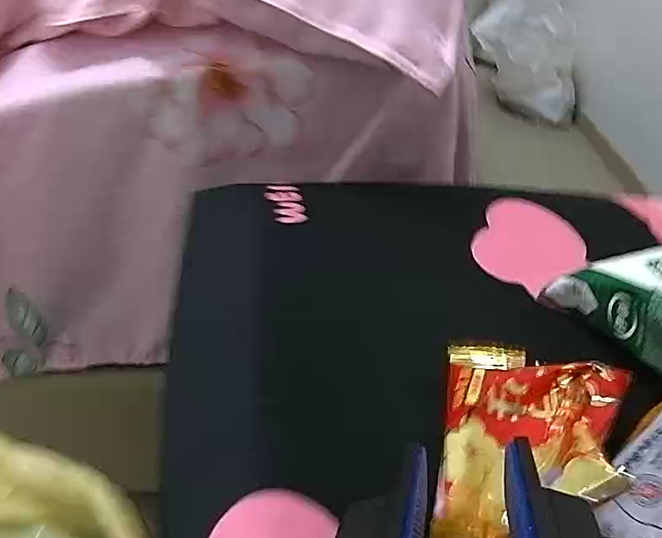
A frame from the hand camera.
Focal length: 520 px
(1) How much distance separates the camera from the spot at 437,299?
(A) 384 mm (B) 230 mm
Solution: (B)
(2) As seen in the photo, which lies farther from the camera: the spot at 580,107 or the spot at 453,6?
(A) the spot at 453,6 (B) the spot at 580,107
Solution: (B)
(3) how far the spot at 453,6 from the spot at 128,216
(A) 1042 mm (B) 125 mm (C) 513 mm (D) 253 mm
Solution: (D)
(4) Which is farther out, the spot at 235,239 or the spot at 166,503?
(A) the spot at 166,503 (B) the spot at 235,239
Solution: (B)
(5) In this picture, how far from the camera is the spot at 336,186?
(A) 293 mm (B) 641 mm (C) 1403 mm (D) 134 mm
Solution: (A)
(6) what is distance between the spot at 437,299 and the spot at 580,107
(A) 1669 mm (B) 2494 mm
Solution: (A)
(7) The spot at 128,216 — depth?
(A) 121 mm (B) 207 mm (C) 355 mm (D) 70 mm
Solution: (C)
